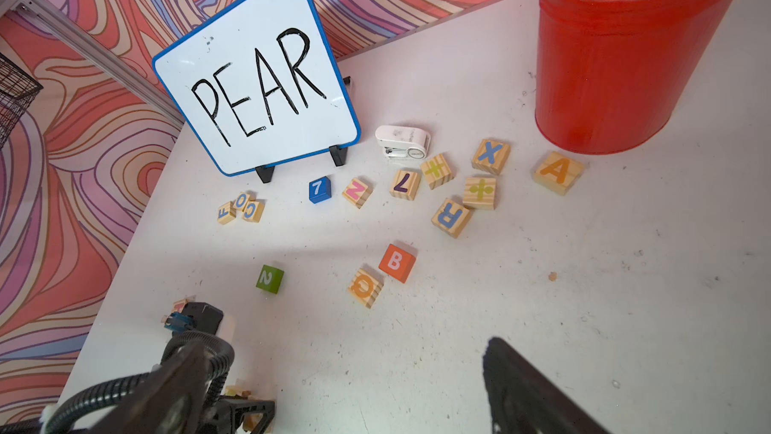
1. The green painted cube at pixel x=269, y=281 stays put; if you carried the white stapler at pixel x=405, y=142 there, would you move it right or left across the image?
left
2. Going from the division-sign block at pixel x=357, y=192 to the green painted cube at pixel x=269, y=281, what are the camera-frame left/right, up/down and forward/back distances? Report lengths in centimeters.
left: 12.1 cm, down: 11.4 cm and forward: 0.4 cm
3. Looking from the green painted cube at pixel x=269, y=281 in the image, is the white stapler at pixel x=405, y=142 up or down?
up
